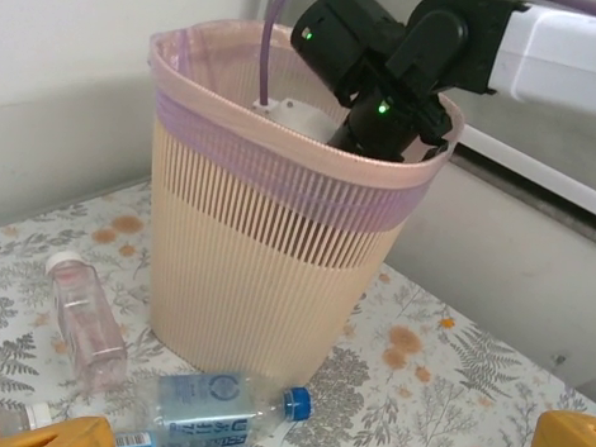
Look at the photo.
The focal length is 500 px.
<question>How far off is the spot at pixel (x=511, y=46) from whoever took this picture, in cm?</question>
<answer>31.2cm</answer>
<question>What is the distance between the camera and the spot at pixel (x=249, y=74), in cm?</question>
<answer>55.0cm</answer>
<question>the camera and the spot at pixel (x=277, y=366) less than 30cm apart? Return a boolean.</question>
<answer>false</answer>
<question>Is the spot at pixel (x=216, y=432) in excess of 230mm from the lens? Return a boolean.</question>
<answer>true</answer>
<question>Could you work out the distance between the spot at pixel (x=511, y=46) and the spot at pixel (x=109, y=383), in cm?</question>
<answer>43.4cm</answer>
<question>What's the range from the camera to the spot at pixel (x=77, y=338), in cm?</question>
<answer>44.2cm</answer>
